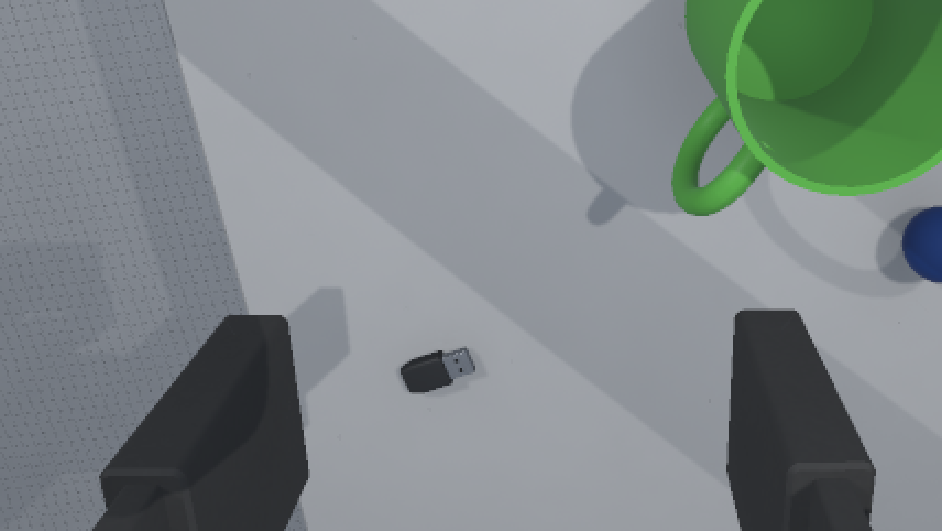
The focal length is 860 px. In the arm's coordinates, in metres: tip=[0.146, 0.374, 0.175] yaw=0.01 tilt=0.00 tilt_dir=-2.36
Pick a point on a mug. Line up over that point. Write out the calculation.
Mug: at (833, 58)
Spot straight below the gripper: (561, 41)
Offset right in the picture ~ 0.112 m
Offset up in the picture ~ -0.008 m
Picture right, in the arm's axes = (cos(yaw), sin(yaw)) = (cos(0.01), sin(0.01)) = (1.000, 0.010)
Picture up, in the arm's axes = (-sin(yaw), cos(yaw)) = (-0.010, 1.000)
Move = offset right * picture right + offset up * picture up = 0.112 * (1.000, 0.010) + (-0.008) * (-0.010, 1.000) = (0.112, -0.007) m
Target = tip + move = (0.146, 0.374) + (0.112, -0.007) = (0.258, 0.367) m
Distance to move = sqrt(0.112**2 + (-0.007)**2) = 0.112 m
Lined up to begin with (within 0.02 m)? 0.112 >= 0.02, so no
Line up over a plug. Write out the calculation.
Plug: at (436, 371)
Spot straight below the gripper: (561, 41)
Offset right in the picture ~ -0.062 m
Offset up in the picture ~ -0.152 m
Picture right, in the arm's axes = (cos(yaw), sin(yaw)) = (cos(0.01), sin(0.01)) = (1.000, 0.010)
Picture up, in the arm's axes = (-sin(yaw), cos(yaw)) = (-0.010, 1.000)
Move = offset right * picture right + offset up * picture up = -0.062 * (1.000, 0.010) + (-0.152) * (-0.010, 1.000) = (-0.060, -0.153) m
Target = tip + move = (0.146, 0.374) + (-0.060, -0.153) = (0.086, 0.221) m
Distance to move = sqrt((-0.060)**2 + (-0.153)**2) = 0.164 m
Lined up to begin with (within 0.02 m)? 0.164 >= 0.02, so no
